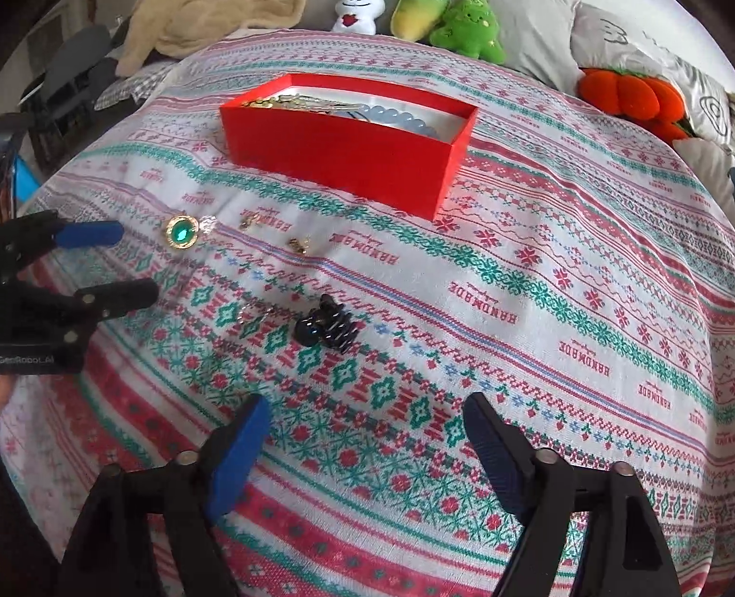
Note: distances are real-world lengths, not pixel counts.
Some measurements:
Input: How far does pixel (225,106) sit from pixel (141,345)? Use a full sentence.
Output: The real-world distance between pixel (141,345) and pixel (225,106) is approximately 18 cm.
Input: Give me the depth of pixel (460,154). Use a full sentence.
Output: The picture puts pixel (460,154) at a depth of 18 cm.
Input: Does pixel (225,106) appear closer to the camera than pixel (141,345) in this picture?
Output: no
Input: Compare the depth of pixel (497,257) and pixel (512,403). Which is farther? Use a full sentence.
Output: Between pixel (497,257) and pixel (512,403), the one lying at greater depth is pixel (497,257).
